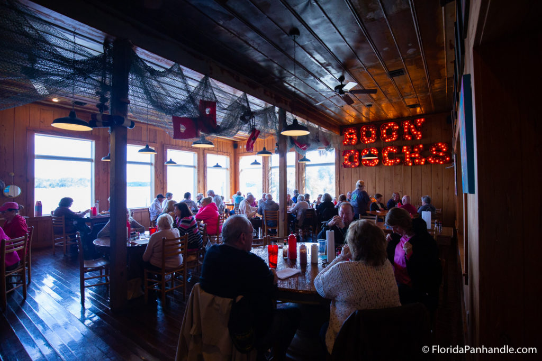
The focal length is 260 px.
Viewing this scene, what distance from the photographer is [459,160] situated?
4.73m

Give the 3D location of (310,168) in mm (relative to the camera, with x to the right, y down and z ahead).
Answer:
(1486, -453, 9516)

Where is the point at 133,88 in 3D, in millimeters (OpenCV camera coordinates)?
(-1551, -1040, 2891)

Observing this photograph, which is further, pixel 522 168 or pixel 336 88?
pixel 336 88

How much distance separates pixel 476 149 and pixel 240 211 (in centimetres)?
604

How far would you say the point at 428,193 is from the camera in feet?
22.9

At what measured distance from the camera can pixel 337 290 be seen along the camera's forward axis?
58.9 inches

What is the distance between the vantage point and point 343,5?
2.71 metres

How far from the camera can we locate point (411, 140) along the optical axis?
23.7ft

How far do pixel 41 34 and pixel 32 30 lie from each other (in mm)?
90

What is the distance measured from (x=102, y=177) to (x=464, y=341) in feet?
26.6

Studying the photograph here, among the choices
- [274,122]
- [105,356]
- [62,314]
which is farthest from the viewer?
[274,122]

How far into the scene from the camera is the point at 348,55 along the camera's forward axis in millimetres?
3791

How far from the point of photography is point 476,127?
135cm

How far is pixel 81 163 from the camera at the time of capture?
268 inches

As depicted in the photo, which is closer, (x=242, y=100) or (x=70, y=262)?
(x=242, y=100)

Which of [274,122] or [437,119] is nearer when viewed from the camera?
[274,122]

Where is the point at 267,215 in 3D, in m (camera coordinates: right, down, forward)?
(-0.08, 0.84, 6.08)

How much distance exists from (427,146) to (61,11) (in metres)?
7.78

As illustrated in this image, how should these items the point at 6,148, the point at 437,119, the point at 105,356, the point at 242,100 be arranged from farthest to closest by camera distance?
the point at 437,119 > the point at 6,148 > the point at 242,100 > the point at 105,356

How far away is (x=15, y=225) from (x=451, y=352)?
216 inches

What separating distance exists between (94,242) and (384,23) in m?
4.59

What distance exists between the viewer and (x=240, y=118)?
3.92 metres
